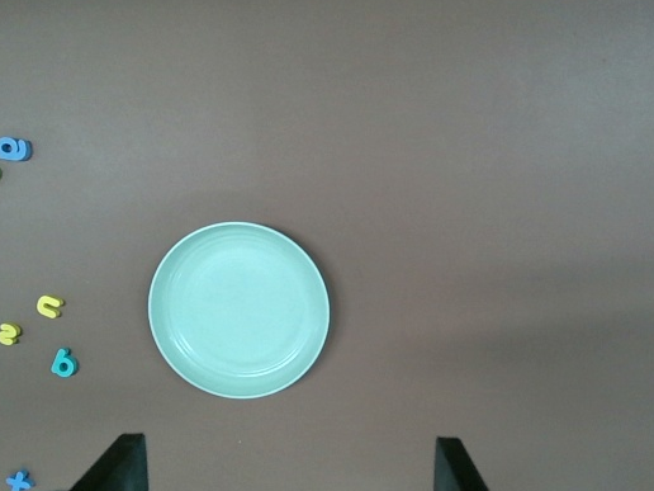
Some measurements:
Seen from the wrist camera, the green plate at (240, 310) is offset from the fingertips by 8 cm to the left.
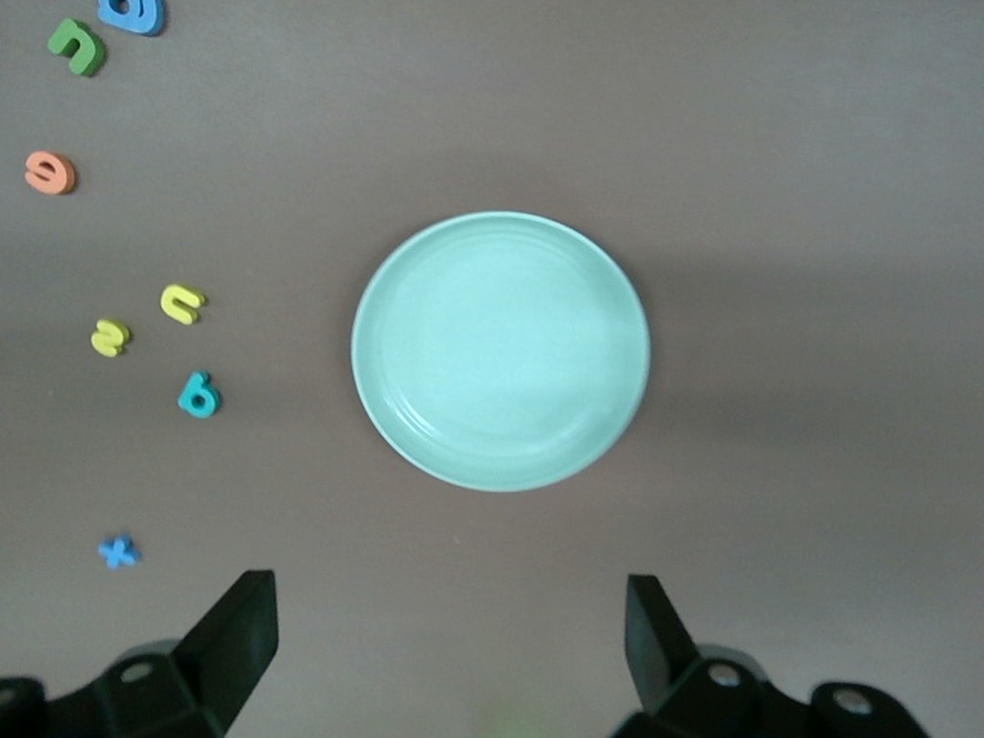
Seen from the wrist camera, the green plate at (501, 351) is offset from the fingertips by 2 cm to the right.
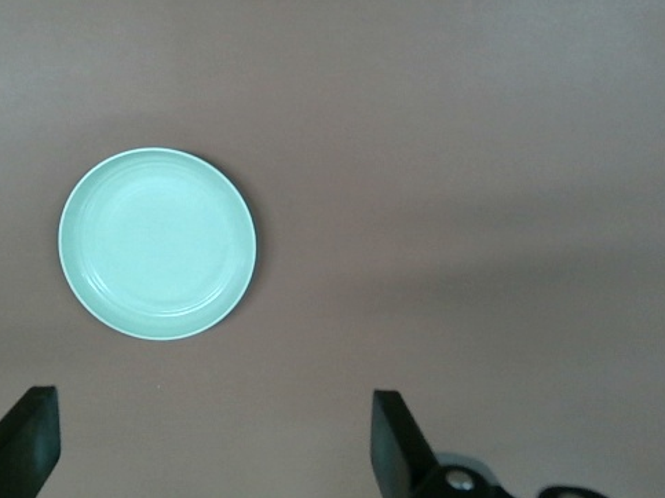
Seen from the wrist camera, the green plate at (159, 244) is offset from the fingertips by 9 cm to the left.
